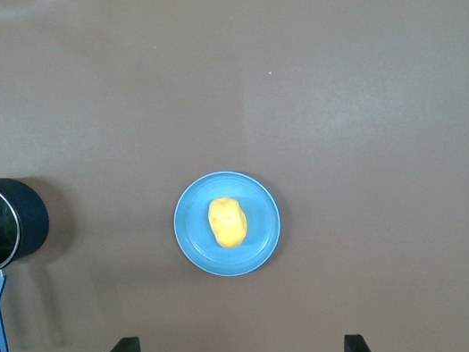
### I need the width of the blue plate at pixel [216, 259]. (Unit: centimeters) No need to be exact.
19 cm

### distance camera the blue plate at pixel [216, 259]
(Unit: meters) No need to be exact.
0.66 m

